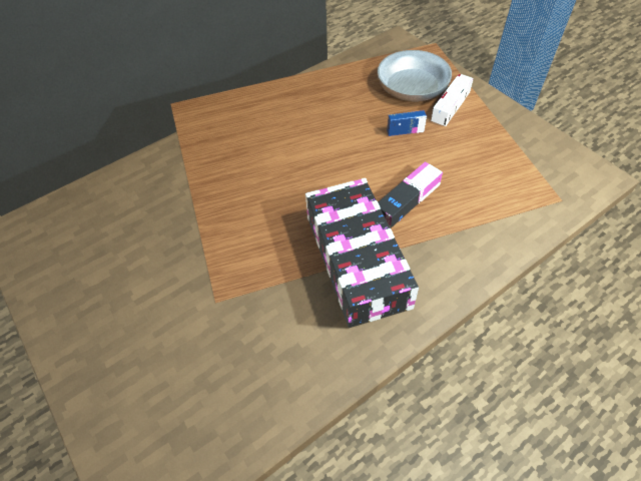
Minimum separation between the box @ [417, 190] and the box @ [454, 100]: 0.119 metres
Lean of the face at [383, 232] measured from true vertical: 90°
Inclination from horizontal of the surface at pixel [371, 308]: 90°
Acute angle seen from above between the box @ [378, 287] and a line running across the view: 73°
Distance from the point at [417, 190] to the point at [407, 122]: 0.150 metres
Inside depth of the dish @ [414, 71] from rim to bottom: 0.026 metres
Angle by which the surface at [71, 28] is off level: 90°
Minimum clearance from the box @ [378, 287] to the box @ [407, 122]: 0.152 metres
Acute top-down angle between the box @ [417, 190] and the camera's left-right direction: 45°
